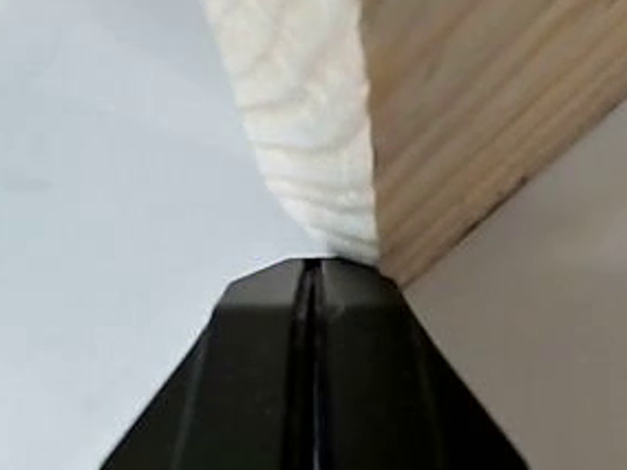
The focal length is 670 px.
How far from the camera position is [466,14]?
6.9cm

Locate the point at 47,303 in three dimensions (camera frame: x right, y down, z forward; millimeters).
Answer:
(-45, 12, 112)

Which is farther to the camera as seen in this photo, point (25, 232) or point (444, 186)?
point (25, 232)

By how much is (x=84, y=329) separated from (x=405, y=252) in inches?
2.11

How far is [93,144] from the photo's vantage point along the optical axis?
0.438 feet

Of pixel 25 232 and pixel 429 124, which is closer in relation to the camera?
pixel 429 124

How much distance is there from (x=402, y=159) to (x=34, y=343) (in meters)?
0.069

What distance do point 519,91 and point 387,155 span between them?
23mm

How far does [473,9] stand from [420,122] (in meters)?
0.013

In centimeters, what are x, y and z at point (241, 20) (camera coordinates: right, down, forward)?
(-0.8, -2.3, 7.1)

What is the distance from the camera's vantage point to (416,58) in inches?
2.68

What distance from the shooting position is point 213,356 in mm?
68

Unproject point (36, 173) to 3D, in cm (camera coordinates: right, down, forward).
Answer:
(-5.5, -1.2, 13.2)

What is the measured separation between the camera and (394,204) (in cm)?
8.3

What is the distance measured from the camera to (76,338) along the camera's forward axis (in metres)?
0.107

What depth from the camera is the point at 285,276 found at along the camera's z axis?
79 millimetres

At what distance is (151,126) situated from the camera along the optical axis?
0.438 feet

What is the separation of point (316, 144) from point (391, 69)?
1.5 cm

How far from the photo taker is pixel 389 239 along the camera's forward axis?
87 mm

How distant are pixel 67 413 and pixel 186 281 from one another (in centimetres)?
2.7
